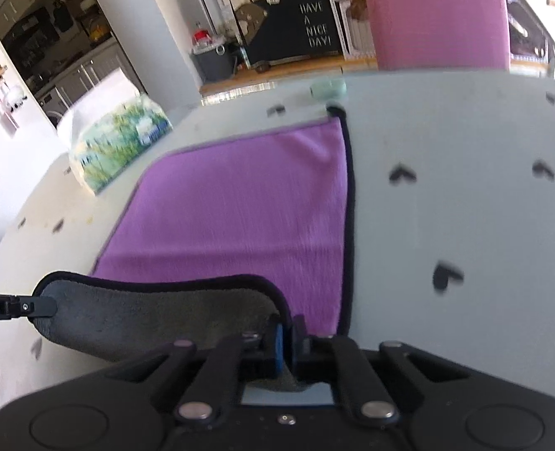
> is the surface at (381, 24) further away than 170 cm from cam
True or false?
False
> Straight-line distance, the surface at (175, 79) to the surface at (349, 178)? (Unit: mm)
2077 mm
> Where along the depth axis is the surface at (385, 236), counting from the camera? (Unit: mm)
238 mm
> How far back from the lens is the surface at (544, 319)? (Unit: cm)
14.9 cm
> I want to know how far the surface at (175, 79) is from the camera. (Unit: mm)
1934 mm
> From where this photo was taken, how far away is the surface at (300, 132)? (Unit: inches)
14.1 in
